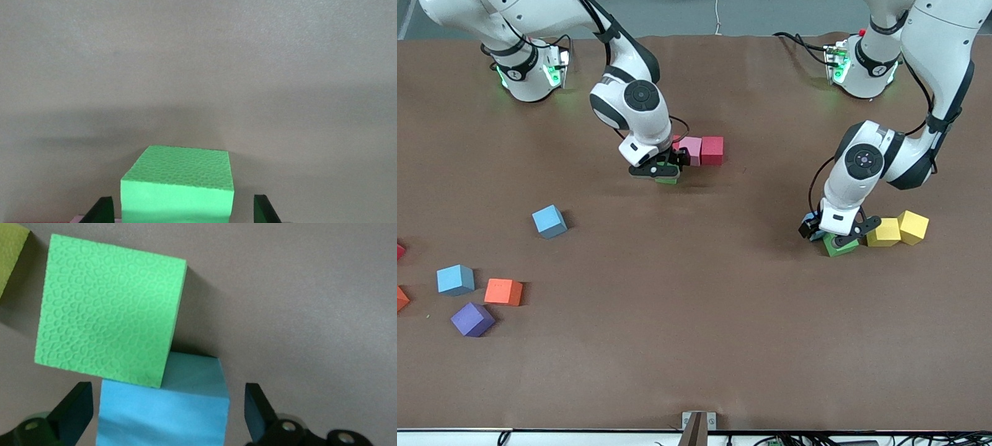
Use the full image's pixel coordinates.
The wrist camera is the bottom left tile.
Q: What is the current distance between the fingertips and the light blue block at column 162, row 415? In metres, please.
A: ~0.045 metres.
